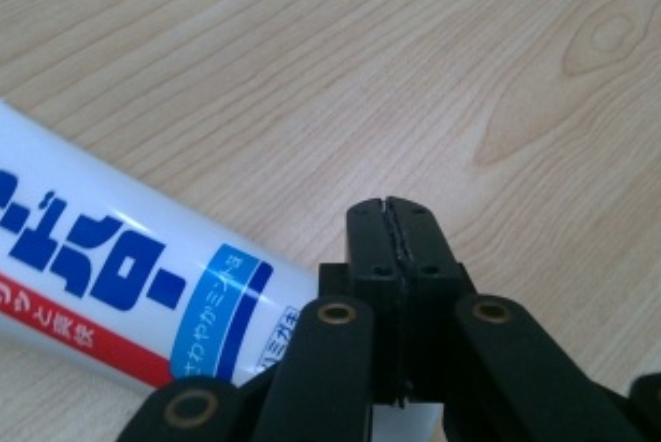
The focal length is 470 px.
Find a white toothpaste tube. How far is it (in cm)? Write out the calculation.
Location: (35, 246)
Opposite edges: (46, 349), (138, 183)
Size in pixels = √((138 - 46)² + (349 - 183)²) = 190 px
Actual size ≈ 4.6 cm
Depth = focal length × actual size / size in pixels = 470 × 4.6 / 190 = 11.4 cm
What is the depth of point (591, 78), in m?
0.178
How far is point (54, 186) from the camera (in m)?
0.119
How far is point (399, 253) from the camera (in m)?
0.087
